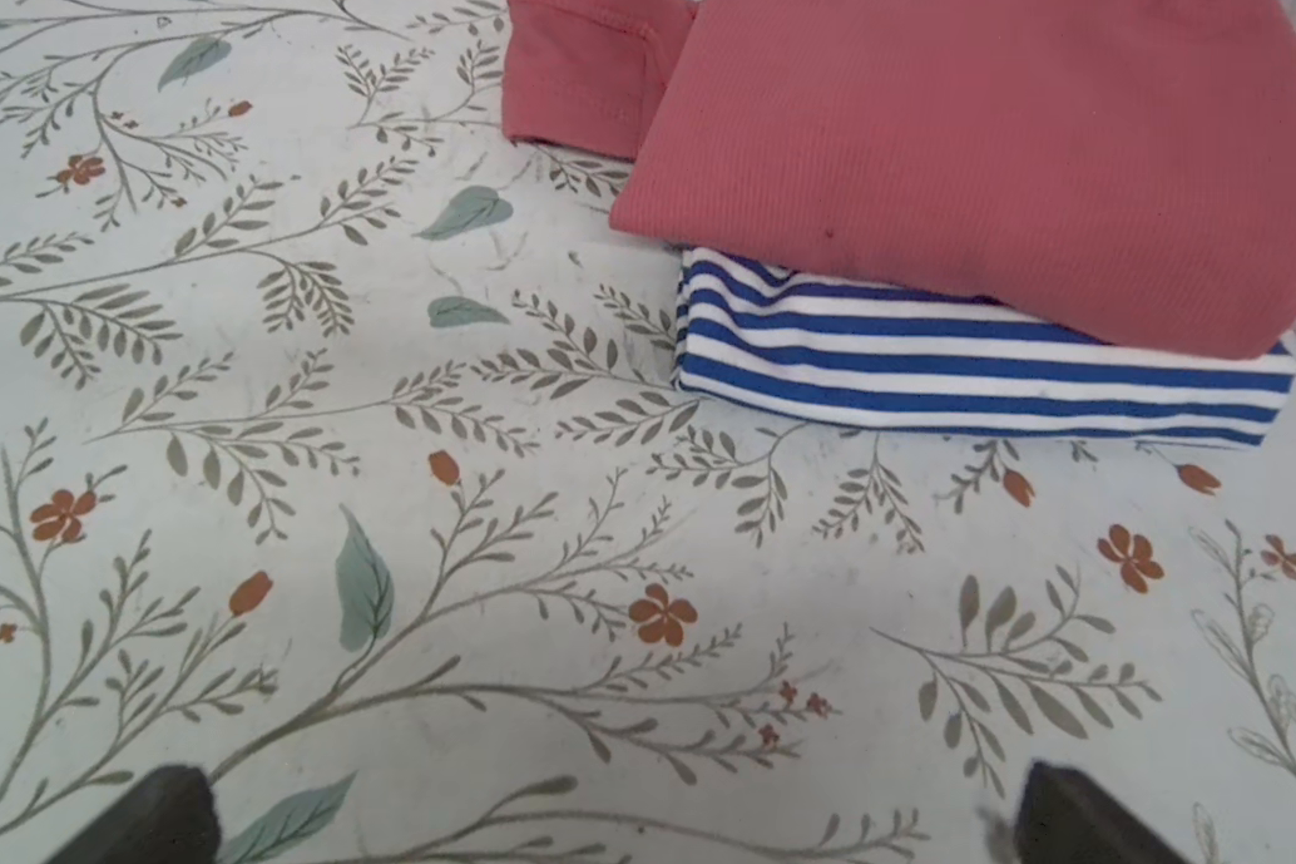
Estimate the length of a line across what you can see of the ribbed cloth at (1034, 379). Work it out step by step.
True size ~ 16.6 cm
Endpoints: (679, 322), (1274, 419)
Apparent size = sqrt((1274 - 679)**2 + (419 - 322)**2) = 603 px
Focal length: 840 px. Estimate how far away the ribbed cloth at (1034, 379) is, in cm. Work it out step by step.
Distance = focal length * true size / apparent size = 840 * 16.6 / 603 = 23.1 cm
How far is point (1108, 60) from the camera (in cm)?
21.8
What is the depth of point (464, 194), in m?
0.274
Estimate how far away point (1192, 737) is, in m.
0.194
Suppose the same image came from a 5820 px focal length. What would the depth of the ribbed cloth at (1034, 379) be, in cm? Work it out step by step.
Distance = focal length * true size / apparent size = 5820 * 16.6 / 603 = 160.2 cm
